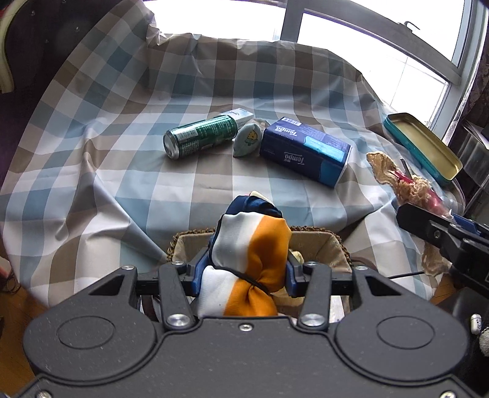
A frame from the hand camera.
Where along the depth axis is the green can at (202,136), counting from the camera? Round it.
The green can at (202,136) sits about 39 cm away.

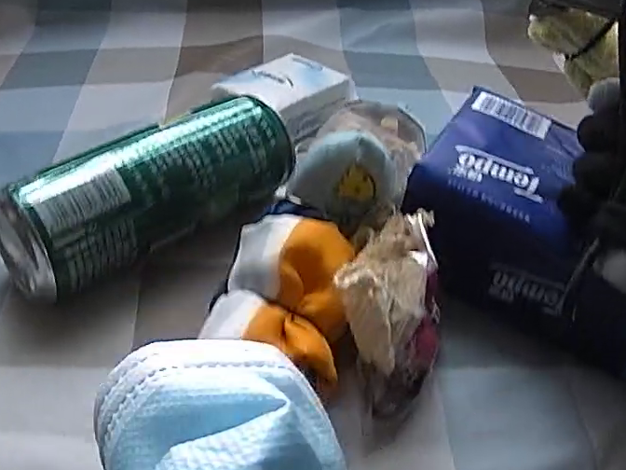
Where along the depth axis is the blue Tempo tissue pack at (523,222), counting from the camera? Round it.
The blue Tempo tissue pack at (523,222) sits about 27 cm away.

